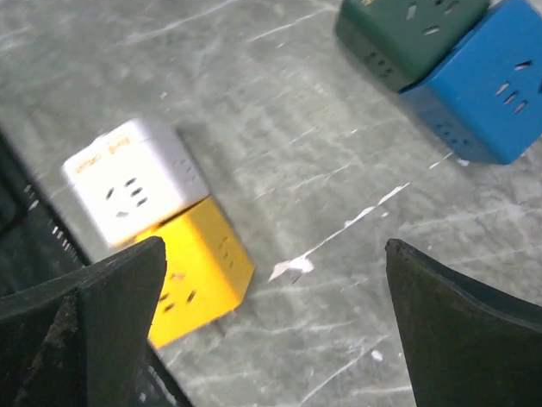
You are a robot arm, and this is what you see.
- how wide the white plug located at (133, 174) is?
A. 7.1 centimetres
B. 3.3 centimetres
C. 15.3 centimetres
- A. 7.1 centimetres
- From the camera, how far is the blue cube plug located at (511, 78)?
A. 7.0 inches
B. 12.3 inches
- A. 7.0 inches
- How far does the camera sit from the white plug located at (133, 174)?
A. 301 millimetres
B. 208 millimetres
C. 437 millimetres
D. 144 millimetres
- B. 208 millimetres
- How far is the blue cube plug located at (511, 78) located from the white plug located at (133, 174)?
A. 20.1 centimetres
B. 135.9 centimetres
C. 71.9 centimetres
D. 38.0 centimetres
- A. 20.1 centimetres
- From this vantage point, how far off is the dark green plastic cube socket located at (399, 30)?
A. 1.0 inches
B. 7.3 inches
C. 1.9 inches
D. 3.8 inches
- B. 7.3 inches
